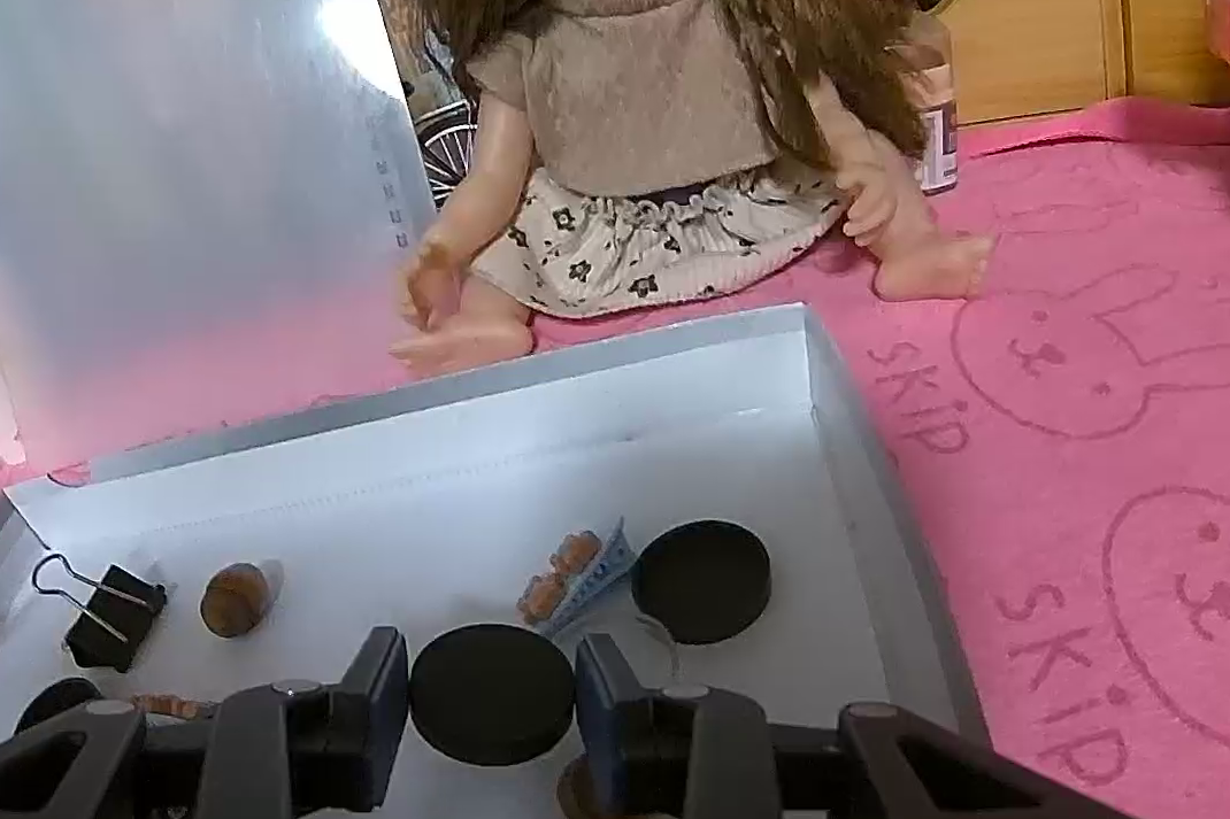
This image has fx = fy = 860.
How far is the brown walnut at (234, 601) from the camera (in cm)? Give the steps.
Physical span ≈ 2.3 cm
Edge pixels: (207, 629), (263, 573)
Span in pixels = √((263 - 207)² + (629 - 573)²) = 79 px
Depth = focal length · physical span / span in pixels = 860 · 2.3 / 79 = 25.0 cm
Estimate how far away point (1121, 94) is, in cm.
30.9
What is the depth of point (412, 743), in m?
0.193
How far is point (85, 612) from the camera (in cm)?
24.6
